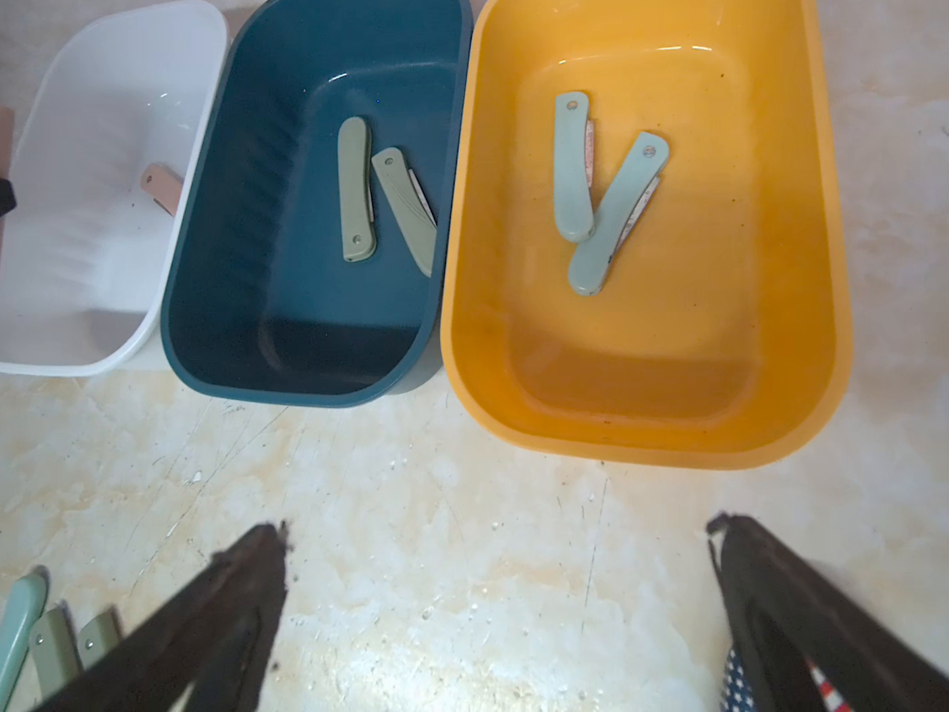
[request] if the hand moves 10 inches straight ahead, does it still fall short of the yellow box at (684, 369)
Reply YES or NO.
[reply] NO
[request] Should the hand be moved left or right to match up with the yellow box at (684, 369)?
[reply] right
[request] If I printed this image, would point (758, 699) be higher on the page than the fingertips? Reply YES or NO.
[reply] NO
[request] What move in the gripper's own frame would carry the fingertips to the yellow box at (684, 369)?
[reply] 3.9 inches to the right, then 2.0 inches down, then 5.5 inches forward
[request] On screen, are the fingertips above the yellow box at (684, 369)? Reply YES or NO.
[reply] NO
